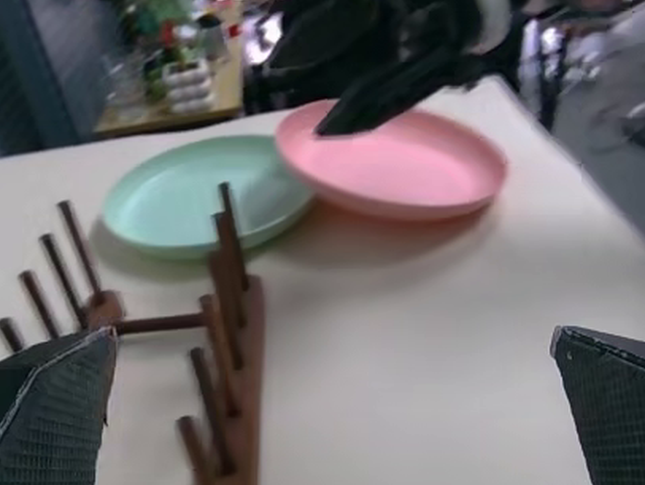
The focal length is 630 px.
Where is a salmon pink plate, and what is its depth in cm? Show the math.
Position in the image: (420, 167)
Edges: (279, 150), (504, 175)
Span in the image = √((504 - 279)² + (175 - 150)²) = 226 px
True span ≈ 18.2 cm
Depth = focal length × true span / span in the image = 630 × 18.2 / 226 = 50.7 cm
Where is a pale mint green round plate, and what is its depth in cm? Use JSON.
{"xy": [161, 207], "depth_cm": 55.2}
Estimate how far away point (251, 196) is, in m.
0.547
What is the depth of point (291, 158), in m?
0.515
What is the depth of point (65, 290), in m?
0.381
